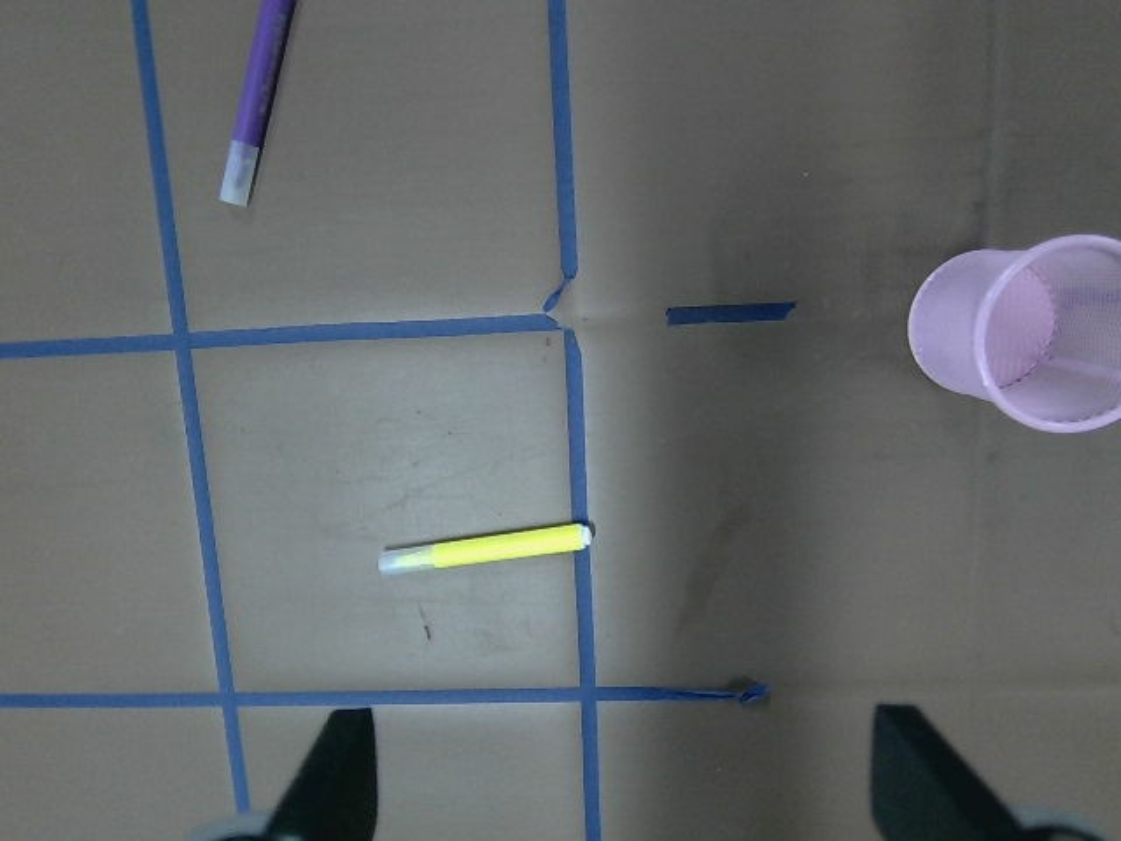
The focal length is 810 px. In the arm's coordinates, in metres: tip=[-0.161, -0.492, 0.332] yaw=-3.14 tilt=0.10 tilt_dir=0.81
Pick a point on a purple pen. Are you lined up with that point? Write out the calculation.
Purple pen: pixel (242, 158)
Spot straight below the gripper: (623, 422)
Gap right in the picture ≈ -0.222 m
Gap up in the picture ≈ 0.156 m
Picture right, in the arm's axes = (cos(yaw), sin(yaw)) = (cos(-3.14), sin(-3.14)) = (-1.000, -0.002)
Picture up, in the arm's axes = (-sin(yaw), cos(yaw)) = (0.002, -1.000)
Move = gap right × picture right + gap up × picture up = -0.222 × (-1.000, -0.002) + 0.156 × (0.002, -1.000) = (0.222, -0.156) m
Target = tip + move = (-0.161, -0.492) + (0.222, -0.156) = (0.061, -0.648) m
Distance to move = √(0.222² + (-0.156)²) = 0.271 m
Lined up (within 0.02 m)? 0.271 ≥ 0.02, so no
